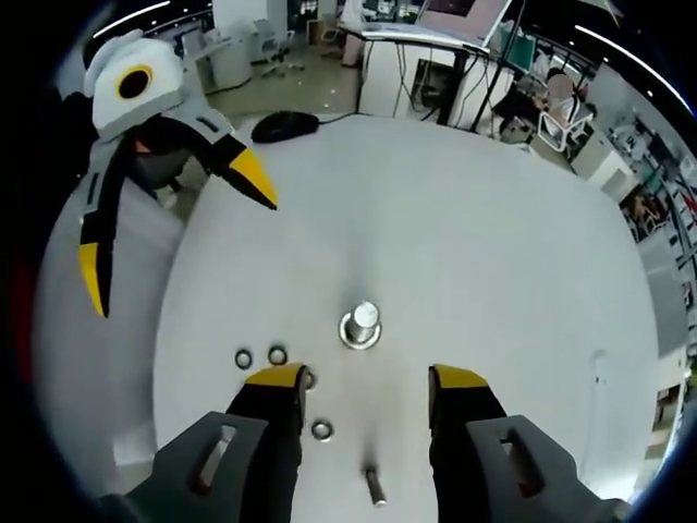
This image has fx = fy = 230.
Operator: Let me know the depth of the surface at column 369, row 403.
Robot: 17.5 centimeters.
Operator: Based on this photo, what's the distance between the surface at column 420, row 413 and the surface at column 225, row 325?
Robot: 20.1 centimeters.
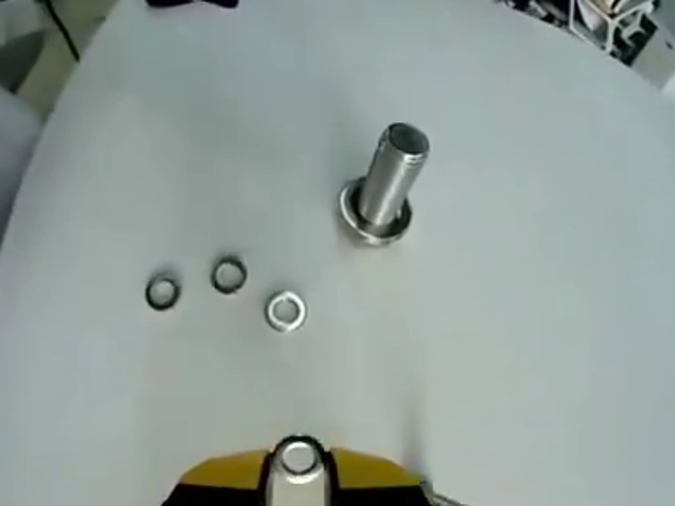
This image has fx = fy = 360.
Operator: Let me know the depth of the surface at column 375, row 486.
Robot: 8.0 centimeters.
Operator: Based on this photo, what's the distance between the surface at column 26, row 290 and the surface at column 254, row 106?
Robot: 18.1 centimeters.
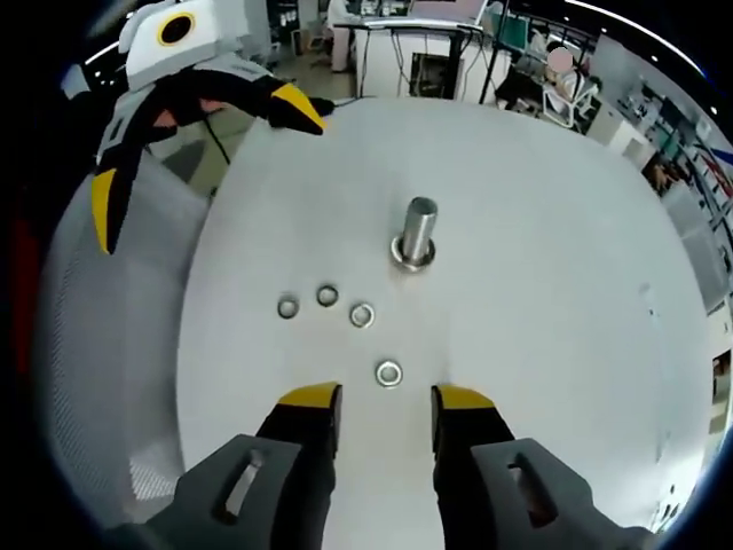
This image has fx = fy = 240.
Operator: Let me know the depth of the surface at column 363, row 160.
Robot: 26.8 centimeters.
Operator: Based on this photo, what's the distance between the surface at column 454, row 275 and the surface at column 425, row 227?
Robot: 6.5 centimeters.
